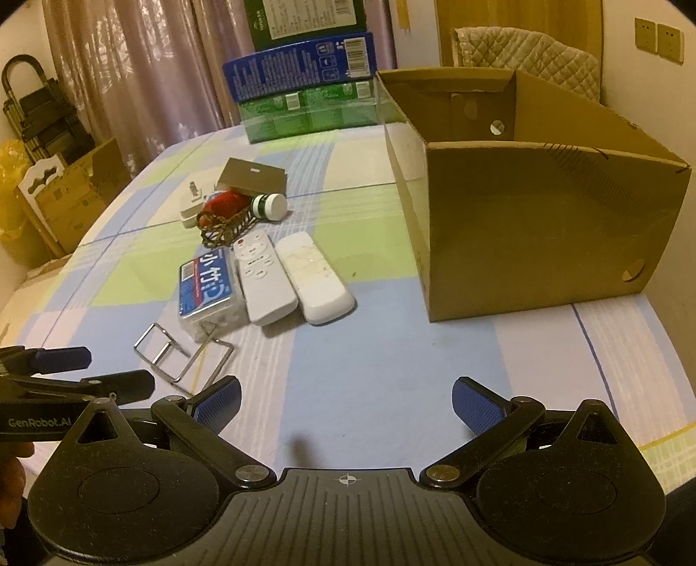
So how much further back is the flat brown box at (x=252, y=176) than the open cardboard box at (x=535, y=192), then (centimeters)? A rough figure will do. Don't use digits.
twenty-five centimetres
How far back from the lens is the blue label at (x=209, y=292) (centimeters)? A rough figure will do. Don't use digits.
twenty-five centimetres
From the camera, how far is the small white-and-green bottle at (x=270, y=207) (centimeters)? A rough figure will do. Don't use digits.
thirty-five centimetres
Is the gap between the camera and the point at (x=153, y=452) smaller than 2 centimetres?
no
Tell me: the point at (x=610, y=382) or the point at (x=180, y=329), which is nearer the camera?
the point at (x=610, y=382)
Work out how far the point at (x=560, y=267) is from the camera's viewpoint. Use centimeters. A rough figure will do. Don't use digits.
nineteen centimetres
